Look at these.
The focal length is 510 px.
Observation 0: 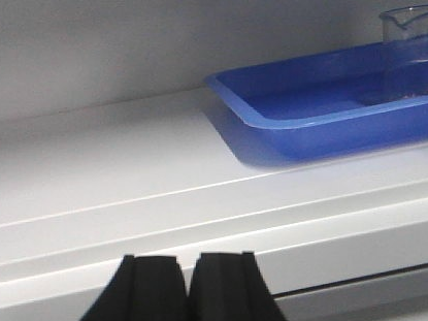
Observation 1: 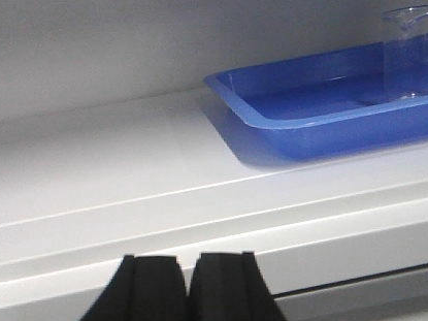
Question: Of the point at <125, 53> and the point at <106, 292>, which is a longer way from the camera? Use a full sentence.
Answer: As for the point at <125, 53> and the point at <106, 292>, the farther away is the point at <125, 53>.

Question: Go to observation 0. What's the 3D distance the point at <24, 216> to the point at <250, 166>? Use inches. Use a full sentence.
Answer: Going straight from the point at <24, 216> to the point at <250, 166> covers 5.8 in.

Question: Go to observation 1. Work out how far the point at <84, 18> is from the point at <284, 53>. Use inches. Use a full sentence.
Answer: The vector from the point at <84, 18> to the point at <284, 53> has a length of 10.0 in.

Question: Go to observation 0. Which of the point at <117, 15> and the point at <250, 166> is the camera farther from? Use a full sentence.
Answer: Between the point at <117, 15> and the point at <250, 166>, the more distant from the lens is the point at <117, 15>.

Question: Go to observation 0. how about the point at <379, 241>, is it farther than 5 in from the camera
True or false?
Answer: true

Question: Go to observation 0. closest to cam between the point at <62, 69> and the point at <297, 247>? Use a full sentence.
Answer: Measured from the camera, the closer of the point at <62, 69> and the point at <297, 247> is the point at <297, 247>.

